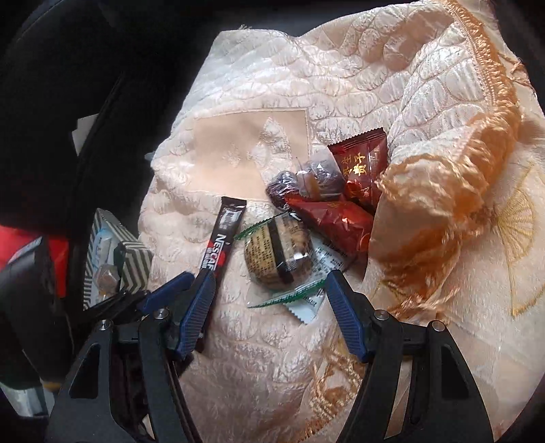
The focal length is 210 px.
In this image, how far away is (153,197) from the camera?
0.793 ft

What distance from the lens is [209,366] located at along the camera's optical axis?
15.7 cm

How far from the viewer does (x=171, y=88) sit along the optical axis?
44.2 cm

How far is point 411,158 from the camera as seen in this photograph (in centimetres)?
5.8

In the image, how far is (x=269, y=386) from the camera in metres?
0.12

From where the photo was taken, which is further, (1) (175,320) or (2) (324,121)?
(2) (324,121)

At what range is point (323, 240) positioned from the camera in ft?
0.50

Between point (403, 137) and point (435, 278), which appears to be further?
point (403, 137)

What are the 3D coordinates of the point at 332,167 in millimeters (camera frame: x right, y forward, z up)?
(51, 160, 44)

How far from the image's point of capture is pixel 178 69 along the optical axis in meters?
0.44

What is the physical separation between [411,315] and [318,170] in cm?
12.7

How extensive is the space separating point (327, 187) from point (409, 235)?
3.85 inches

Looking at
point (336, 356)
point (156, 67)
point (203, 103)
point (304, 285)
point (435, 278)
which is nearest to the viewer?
point (435, 278)

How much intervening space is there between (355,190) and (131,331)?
155mm

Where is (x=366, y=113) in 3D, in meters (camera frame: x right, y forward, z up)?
(0.092, 0.164, 0.104)

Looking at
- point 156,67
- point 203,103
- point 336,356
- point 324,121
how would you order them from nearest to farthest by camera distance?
point 336,356 < point 324,121 < point 203,103 < point 156,67

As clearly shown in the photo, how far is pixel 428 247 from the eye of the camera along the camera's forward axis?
0.07 m

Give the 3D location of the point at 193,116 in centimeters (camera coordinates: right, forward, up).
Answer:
(-9.3, 22.2, 13.0)

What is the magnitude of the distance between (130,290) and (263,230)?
173mm

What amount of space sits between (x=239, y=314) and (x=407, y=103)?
0.682 ft

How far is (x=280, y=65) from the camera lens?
0.643 ft

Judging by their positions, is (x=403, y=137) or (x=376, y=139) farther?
(x=376, y=139)

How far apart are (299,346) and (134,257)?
18.6 cm
